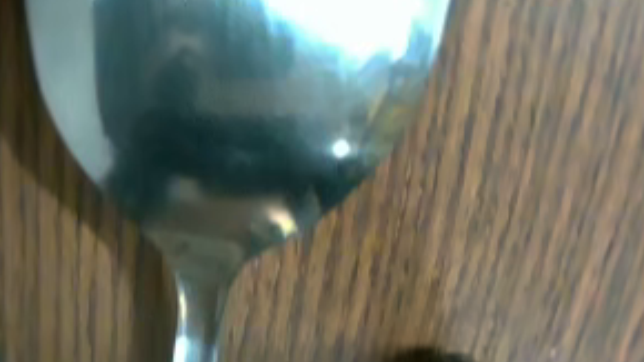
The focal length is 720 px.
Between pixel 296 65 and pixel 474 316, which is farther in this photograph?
pixel 474 316

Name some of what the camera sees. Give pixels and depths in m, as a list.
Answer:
- handle (198, 323): 0.092 m

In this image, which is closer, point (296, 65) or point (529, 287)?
point (296, 65)

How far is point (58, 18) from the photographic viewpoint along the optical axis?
0.238 feet

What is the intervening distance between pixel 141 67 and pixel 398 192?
0.118 feet

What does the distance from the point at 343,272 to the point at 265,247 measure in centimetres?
1.4

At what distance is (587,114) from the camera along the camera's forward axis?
0.091 metres

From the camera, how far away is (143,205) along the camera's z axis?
80 mm

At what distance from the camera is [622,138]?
0.093m

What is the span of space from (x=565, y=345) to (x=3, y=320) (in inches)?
2.94

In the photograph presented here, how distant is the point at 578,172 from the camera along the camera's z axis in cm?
9.4

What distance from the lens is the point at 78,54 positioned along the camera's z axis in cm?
7.4

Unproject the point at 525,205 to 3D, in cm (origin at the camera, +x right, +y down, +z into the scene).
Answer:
(2.5, 0.3, 9.5)

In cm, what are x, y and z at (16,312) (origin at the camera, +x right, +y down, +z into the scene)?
(-4.0, 1.7, 9.2)

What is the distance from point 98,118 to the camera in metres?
0.076

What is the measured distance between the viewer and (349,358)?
0.329 feet

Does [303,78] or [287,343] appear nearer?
[303,78]
